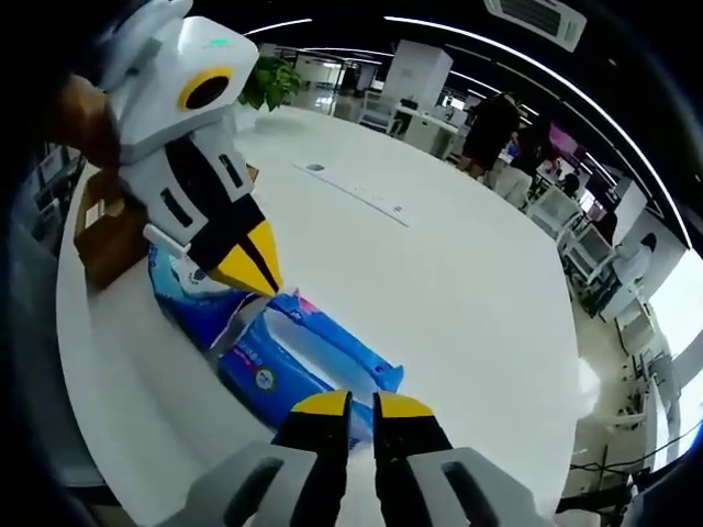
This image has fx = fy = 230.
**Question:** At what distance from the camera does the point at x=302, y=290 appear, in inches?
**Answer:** 10.0 in

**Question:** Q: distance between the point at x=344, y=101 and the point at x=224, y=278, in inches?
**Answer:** 228.9 in

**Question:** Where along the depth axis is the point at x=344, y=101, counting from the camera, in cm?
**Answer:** 415.3 cm

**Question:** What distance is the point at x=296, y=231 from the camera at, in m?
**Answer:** 0.316 m

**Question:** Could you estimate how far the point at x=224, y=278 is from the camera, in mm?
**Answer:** 121 mm

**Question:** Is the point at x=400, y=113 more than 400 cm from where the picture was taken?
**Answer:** no

